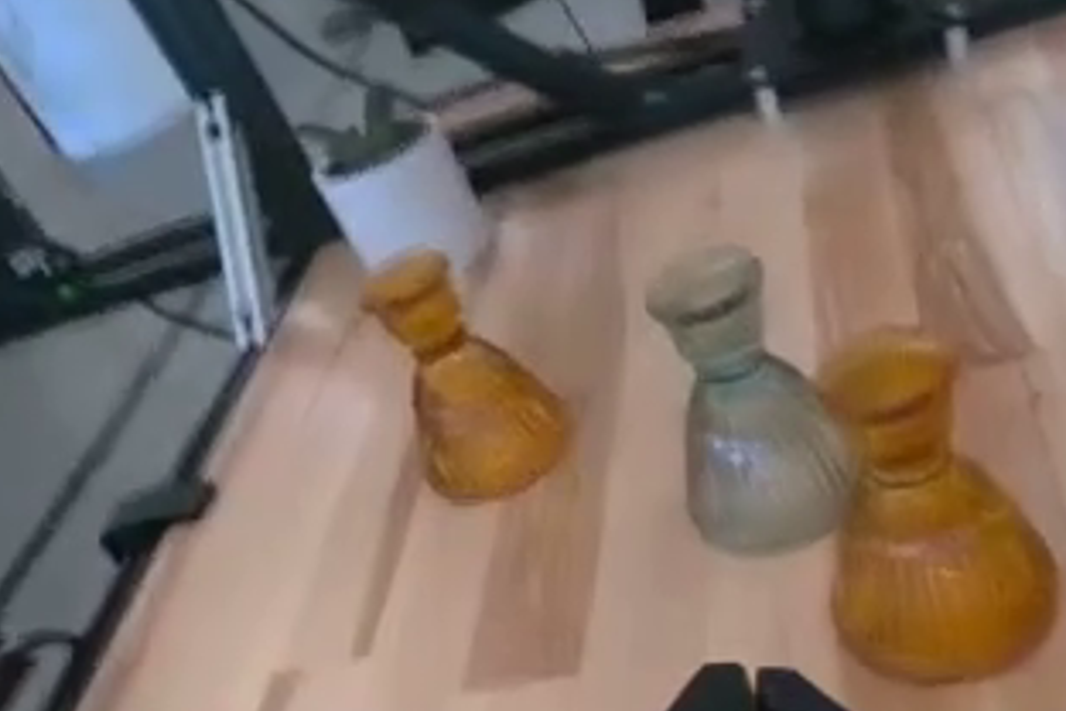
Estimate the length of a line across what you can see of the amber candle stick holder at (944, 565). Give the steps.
Physical span: about 9.9 cm
Edges: (830, 361), (984, 674)
Apparent span = sqrt((984 - 830)^2 + (674 - 361)^2) = 349 px
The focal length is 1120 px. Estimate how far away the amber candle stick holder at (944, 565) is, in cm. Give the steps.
Depth = focal length * physical span / apparent span = 1120 * 9.9 / 349 = 31.8 cm
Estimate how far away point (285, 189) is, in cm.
67.9
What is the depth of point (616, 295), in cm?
54.0
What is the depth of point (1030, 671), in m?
0.312
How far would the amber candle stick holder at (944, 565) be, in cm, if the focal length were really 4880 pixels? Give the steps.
Depth = focal length * physical span / apparent span = 4880 * 9.9 / 349 = 138.4 cm
